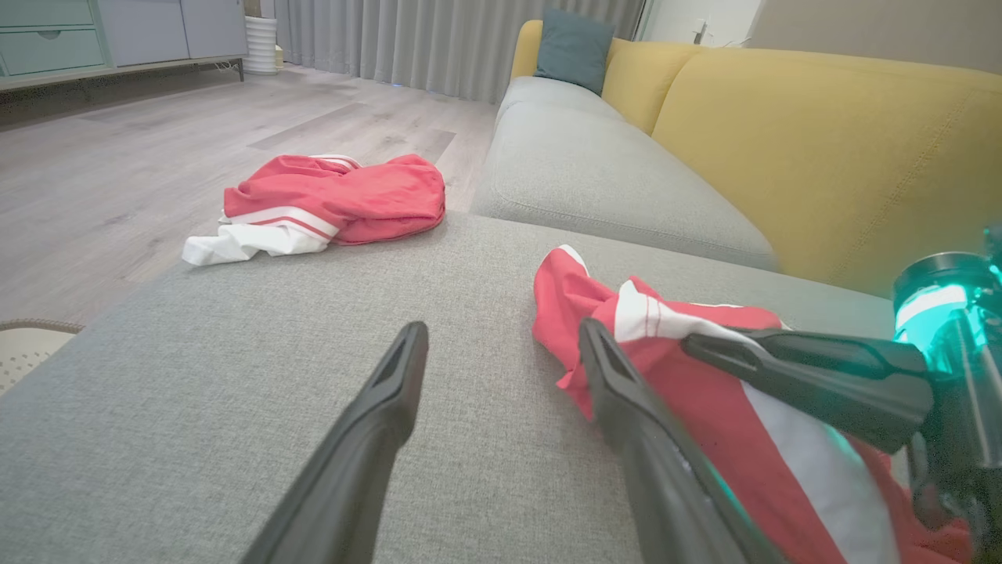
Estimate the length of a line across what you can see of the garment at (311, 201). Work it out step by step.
Physical size ≈ 21.1 cm
Edge pixels: (223, 212), (443, 186)
Size in pixels = √((443 - 223)² + (212 - 186)²) = 222 px
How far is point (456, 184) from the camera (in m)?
1.60
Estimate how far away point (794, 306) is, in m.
0.39
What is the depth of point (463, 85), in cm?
340.9
